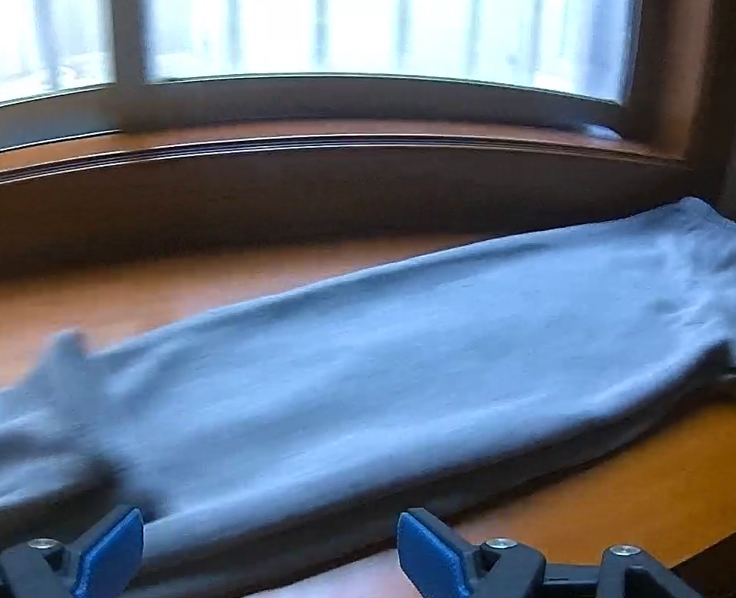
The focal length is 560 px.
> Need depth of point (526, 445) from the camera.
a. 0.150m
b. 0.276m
b
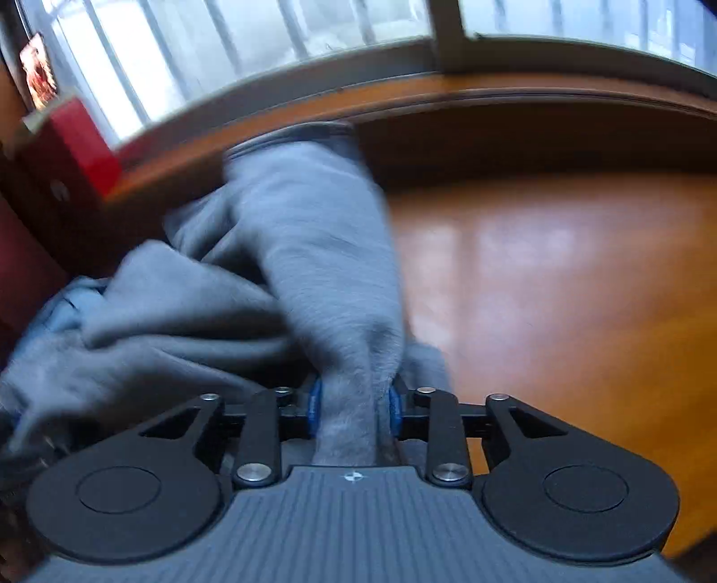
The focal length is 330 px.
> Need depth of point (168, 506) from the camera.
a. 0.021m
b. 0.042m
b
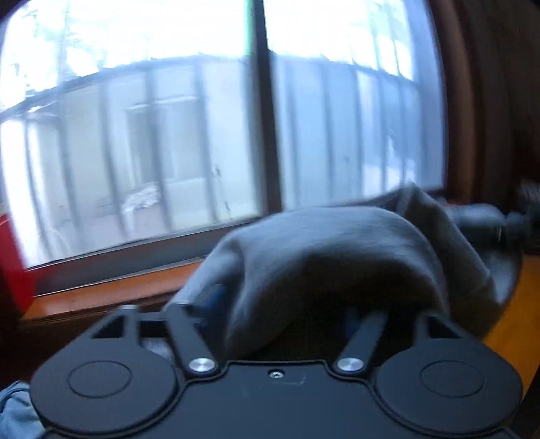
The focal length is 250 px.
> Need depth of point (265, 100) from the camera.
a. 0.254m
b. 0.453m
b
